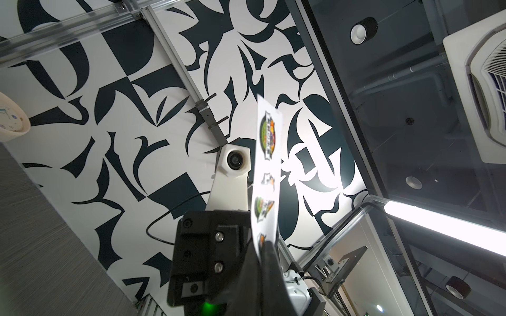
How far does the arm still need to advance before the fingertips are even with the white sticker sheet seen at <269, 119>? ~2.5 cm
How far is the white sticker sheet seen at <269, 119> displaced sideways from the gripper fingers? 0.6 cm right
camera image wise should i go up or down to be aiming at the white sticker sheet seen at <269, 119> up
